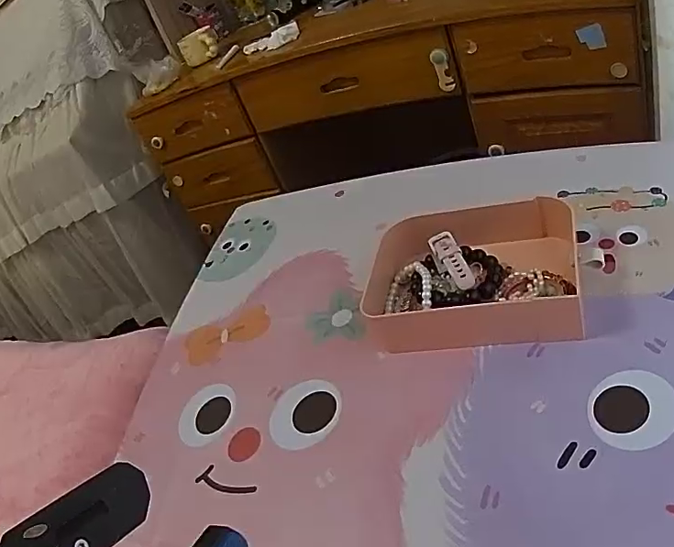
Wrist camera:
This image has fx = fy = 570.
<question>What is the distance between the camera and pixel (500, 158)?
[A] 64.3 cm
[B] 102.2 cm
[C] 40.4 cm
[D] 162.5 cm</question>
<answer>A</answer>
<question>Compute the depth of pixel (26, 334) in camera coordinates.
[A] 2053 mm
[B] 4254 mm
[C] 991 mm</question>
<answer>A</answer>
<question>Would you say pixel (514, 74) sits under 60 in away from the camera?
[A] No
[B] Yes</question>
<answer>B</answer>
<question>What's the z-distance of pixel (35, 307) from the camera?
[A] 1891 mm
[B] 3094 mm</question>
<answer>A</answer>
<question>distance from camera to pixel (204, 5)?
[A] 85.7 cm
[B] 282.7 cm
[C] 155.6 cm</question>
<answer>C</answer>
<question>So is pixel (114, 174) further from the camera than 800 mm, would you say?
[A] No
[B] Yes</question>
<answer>B</answer>
